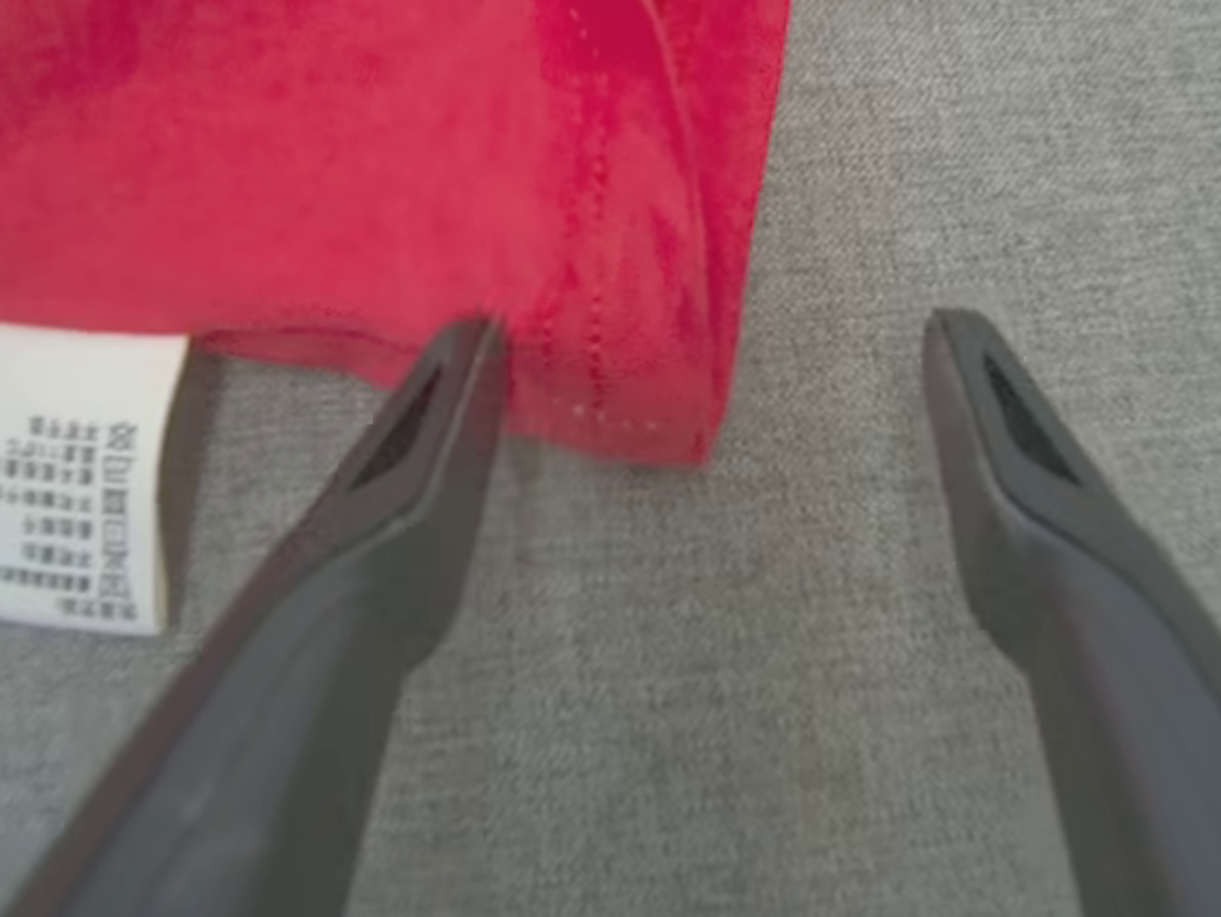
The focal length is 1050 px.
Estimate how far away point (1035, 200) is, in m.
0.133
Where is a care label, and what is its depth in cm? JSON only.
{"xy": [58, 470], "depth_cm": 11.5}
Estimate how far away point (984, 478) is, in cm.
9.0
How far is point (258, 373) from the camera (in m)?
0.127
